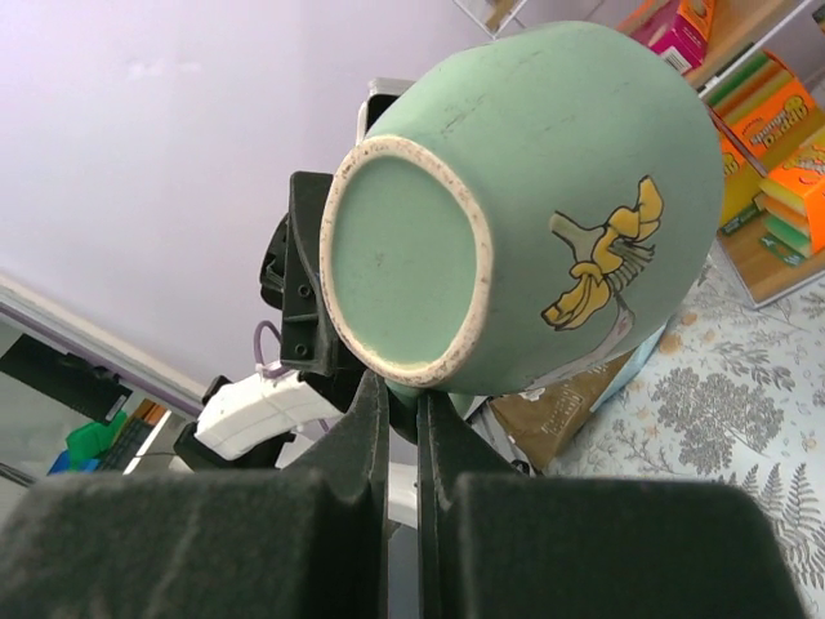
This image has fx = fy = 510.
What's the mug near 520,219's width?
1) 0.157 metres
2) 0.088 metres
2) 0.088 metres

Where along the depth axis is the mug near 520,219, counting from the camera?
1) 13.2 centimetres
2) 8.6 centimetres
2) 8.6 centimetres

